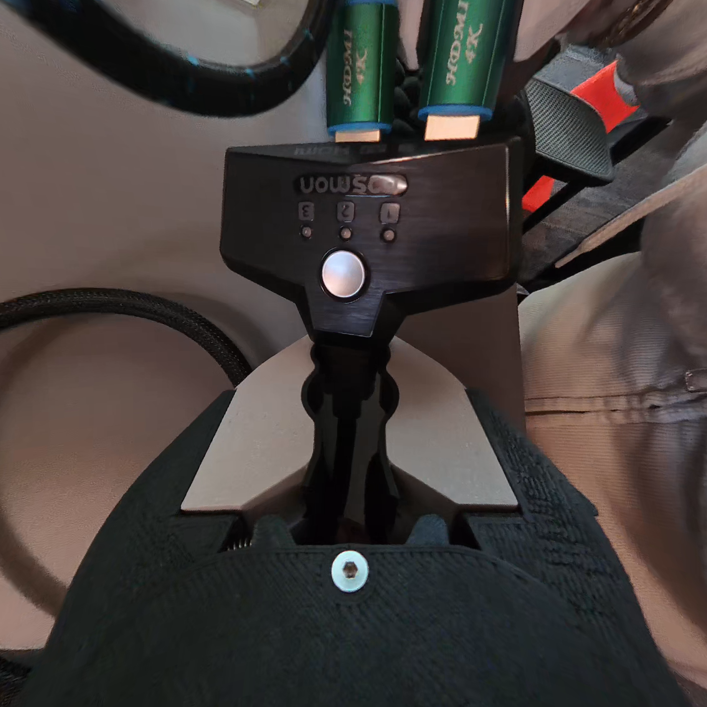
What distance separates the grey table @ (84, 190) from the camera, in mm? 138 millimetres.
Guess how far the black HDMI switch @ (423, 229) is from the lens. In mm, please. The camera is 81 millimetres from the black HDMI switch @ (423, 229).
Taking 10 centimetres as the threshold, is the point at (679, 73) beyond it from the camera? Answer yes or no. Yes.
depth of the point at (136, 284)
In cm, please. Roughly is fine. 13 centimetres, roughly.
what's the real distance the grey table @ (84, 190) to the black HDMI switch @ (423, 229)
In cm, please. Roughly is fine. My estimate is 15 centimetres.
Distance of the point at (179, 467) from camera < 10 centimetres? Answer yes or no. Yes.
